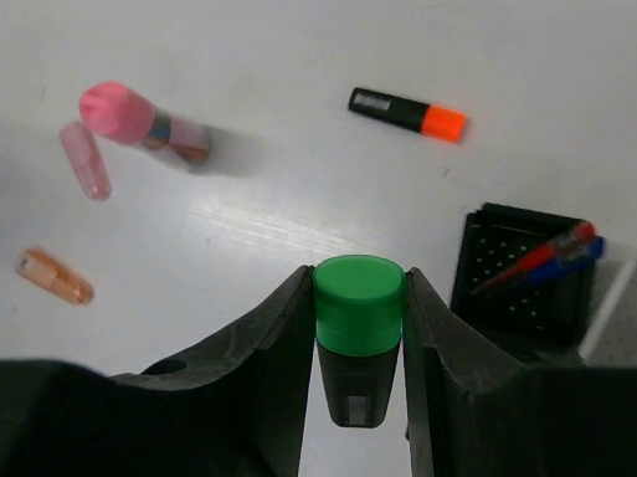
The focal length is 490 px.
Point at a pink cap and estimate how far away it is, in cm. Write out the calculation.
Pixel: (114, 112)
Edge pixels: (106, 136), (126, 86)
Size in pixels = √((126 − 106)² + (136 − 86)²) = 54 px
Physical size ≈ 3.9 cm
Depth = focal length × physical size / size in pixels = 490 × 3.9 / 54 = 35.4 cm
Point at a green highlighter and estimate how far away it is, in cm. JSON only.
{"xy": [360, 304], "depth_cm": 12.9}
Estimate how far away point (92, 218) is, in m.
0.49
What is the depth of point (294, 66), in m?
0.47
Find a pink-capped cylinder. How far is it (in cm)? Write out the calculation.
Pixel: (76, 138)
Edge pixels: (70, 123), (103, 199)
Size in pixels = √((103 − 70)² + (199 − 123)²) = 83 px
Physical size ≈ 8.7 cm
Depth = focal length × physical size / size in pixels = 490 × 8.7 / 83 = 51.4 cm
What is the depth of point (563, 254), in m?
0.31
